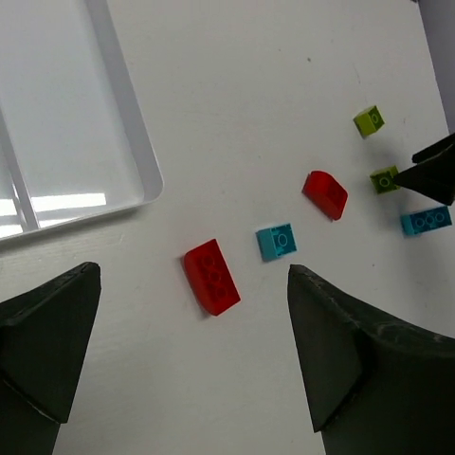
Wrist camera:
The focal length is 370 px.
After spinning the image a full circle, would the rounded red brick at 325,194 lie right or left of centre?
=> Right
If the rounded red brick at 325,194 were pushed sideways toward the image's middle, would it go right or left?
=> Left
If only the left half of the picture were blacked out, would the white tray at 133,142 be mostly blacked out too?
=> Yes
